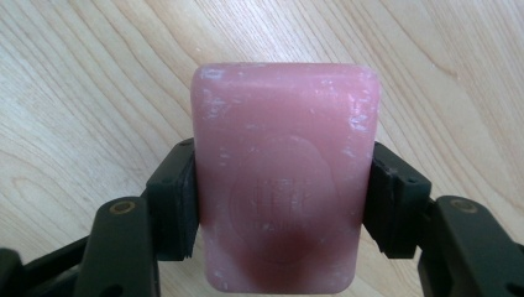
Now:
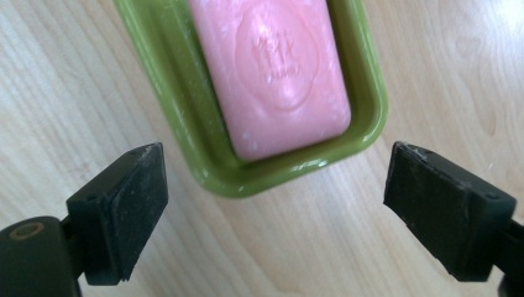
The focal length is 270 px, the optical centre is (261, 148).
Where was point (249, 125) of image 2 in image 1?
moved
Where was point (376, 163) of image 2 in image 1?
out of view
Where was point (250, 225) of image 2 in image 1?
[187, 22]
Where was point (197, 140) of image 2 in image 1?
moved
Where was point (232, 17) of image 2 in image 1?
moved
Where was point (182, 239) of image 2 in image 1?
[110, 51]
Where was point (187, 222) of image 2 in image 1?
[110, 27]
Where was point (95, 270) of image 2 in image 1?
on the gripper
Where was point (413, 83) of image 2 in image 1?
out of view
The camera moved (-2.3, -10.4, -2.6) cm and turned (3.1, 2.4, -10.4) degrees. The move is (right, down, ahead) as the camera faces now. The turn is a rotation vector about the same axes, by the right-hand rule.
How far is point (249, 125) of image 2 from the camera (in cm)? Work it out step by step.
In image 1: it moved, so can't triangulate
Depth by eye: about 10.6 cm
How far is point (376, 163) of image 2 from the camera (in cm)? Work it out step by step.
In image 1: out of view, so can't triangulate
Depth by eye: about 15.8 cm
